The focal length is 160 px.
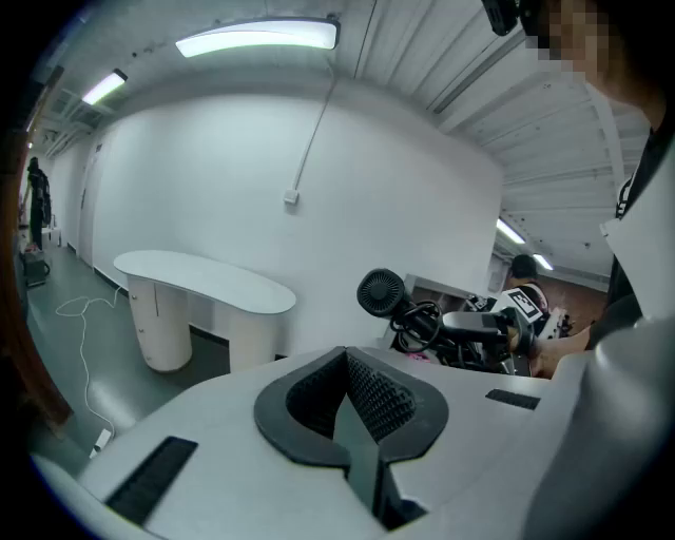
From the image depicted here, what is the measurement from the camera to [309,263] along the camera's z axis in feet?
3.708

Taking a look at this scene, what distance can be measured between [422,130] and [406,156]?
1.146 ft

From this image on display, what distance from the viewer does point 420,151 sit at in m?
1.040

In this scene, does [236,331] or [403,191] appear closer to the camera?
[236,331]

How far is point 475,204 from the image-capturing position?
45.63 inches

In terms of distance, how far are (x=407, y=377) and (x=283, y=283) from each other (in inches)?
45.90

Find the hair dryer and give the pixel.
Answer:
(383, 291)

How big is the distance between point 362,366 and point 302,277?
1.098 m

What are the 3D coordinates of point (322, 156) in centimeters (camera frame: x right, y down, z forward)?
(-12.7, -81.1, 99.9)

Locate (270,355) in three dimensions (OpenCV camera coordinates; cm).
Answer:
(-42.4, 53.1, 86.0)

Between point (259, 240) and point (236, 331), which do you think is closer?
point (236, 331)

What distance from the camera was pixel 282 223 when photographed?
1.063 metres

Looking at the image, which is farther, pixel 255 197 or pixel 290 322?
pixel 290 322

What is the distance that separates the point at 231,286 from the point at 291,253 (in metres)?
0.467

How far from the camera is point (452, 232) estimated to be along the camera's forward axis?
1.186 metres

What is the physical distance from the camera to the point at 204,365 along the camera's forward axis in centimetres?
90.6

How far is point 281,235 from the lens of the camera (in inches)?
42.44

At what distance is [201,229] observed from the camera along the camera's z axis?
1005 mm
